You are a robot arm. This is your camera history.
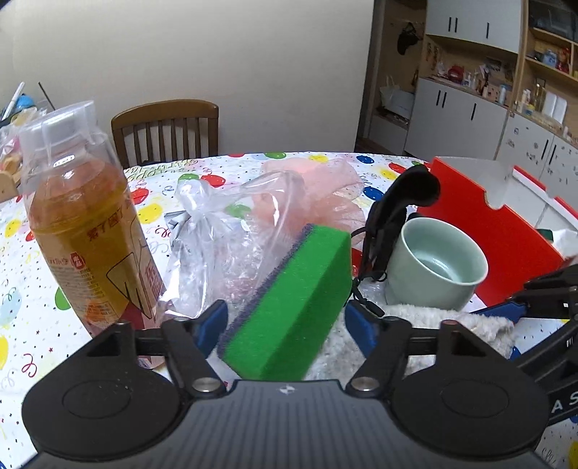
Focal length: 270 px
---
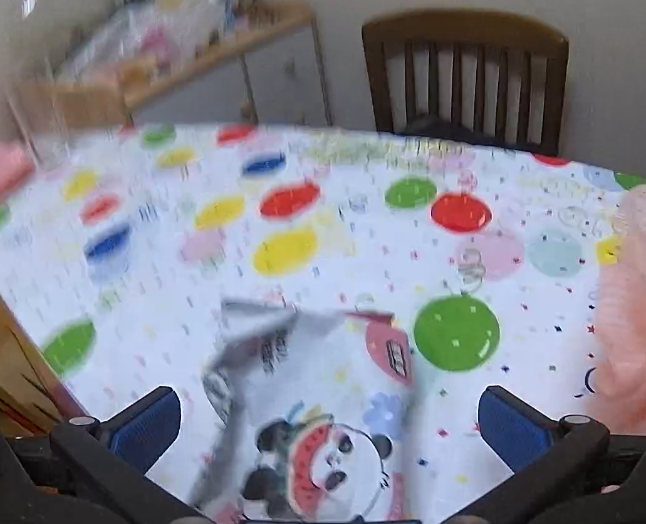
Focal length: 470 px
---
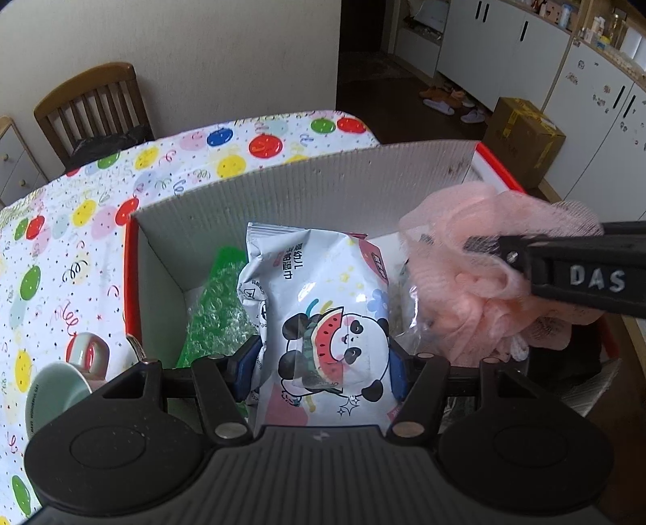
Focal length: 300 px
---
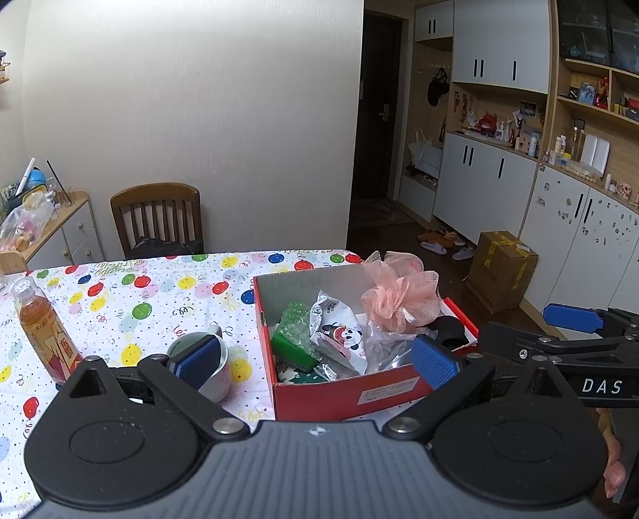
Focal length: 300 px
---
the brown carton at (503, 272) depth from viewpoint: 61.2 inches
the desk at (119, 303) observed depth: 20.4 inches
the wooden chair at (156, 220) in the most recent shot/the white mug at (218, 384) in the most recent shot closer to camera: the white mug
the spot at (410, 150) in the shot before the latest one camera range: 8.2 inches
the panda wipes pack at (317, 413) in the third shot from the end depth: 6.5 inches
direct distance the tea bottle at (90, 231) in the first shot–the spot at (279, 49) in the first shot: 44.7 inches
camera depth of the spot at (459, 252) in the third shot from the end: 10.6 inches
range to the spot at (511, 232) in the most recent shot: 68.3 inches
